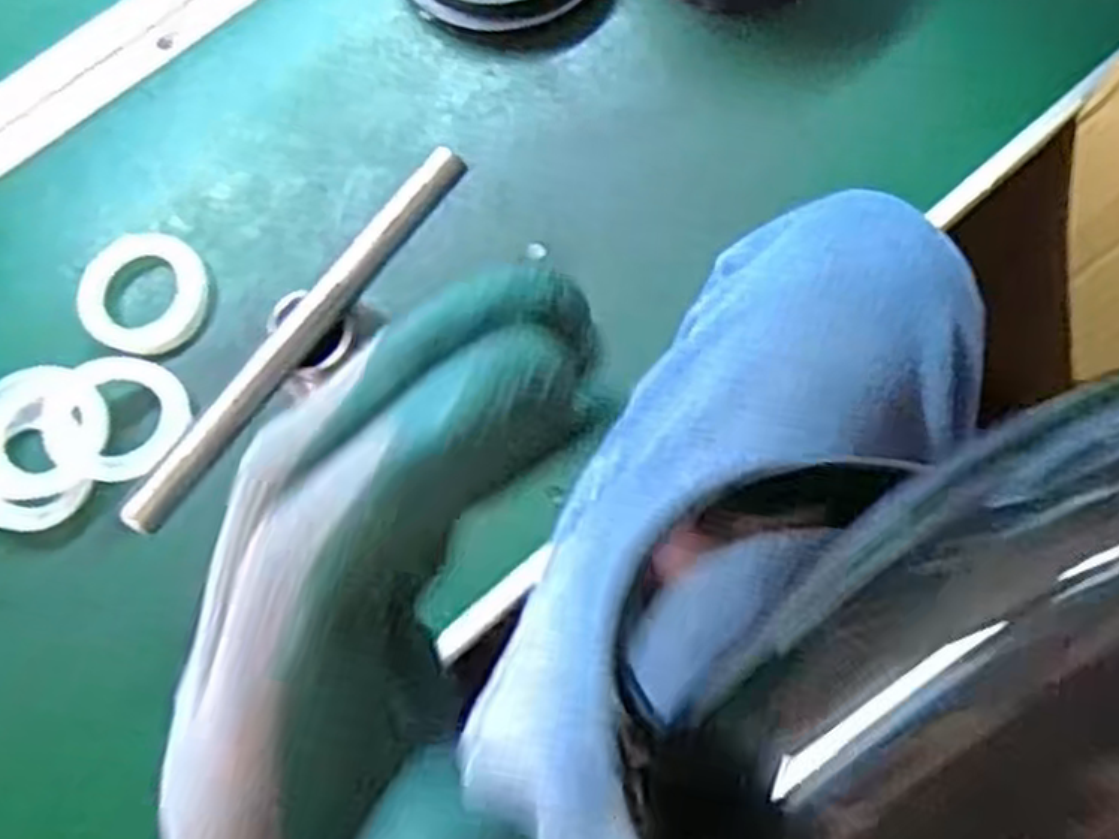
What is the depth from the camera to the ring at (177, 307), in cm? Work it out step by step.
Opposite edges: (75, 297), (211, 297)
True size across the view ~ 6.5 cm
Size in the image = 211 - 75 = 136 px
Focal length ~ 1100 px
Depth = focal length * true size / size in the image = 1100 * 6.5 / 136 = 52.6 cm
